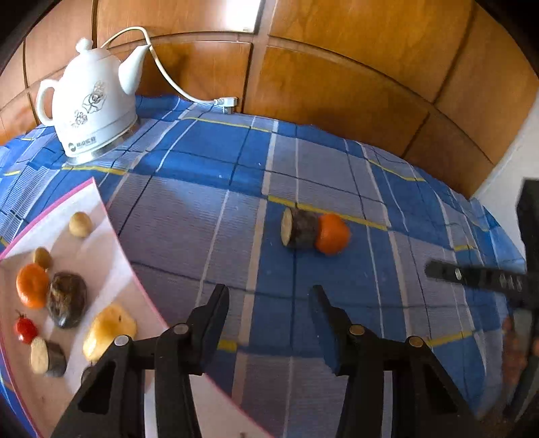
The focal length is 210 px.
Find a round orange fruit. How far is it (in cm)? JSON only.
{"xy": [334, 233], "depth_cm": 17.9}
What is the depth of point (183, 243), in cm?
17.4
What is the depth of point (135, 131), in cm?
26.2
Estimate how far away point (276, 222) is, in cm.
21.1
